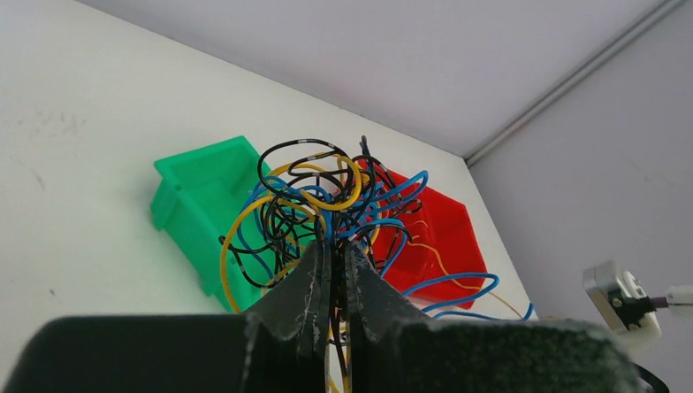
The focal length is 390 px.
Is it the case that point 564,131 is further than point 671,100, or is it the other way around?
point 564,131

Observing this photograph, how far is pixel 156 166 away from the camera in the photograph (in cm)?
36.8

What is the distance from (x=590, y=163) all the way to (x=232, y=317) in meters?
0.945

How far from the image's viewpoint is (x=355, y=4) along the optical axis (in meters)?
0.648

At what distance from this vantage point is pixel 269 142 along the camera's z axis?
60.6cm

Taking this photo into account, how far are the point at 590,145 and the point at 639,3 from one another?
287 mm

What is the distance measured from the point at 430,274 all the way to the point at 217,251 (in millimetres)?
326

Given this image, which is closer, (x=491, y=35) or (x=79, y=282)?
(x=79, y=282)

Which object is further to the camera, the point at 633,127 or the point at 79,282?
the point at 633,127

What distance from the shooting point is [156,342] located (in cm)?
3.2

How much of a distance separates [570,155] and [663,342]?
399 mm

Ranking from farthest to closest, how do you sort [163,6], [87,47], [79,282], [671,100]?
[671,100] → [163,6] → [87,47] → [79,282]

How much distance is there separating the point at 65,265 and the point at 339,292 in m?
0.351

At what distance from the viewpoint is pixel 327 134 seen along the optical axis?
713 mm

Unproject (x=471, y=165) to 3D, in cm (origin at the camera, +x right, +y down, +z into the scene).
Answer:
(34.2, -8.3, 105.5)

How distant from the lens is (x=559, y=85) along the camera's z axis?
0.895 m

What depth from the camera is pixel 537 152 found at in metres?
0.914

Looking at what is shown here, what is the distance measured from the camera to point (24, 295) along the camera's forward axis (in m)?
0.314

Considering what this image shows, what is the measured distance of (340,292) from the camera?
0.105m

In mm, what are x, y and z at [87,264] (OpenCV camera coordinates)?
(-244, 64, 356)

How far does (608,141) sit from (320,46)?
61.8cm

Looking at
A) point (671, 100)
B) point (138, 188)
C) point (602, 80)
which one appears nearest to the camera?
point (138, 188)

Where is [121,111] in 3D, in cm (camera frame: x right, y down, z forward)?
(-28.3, -10.7, 47.8)
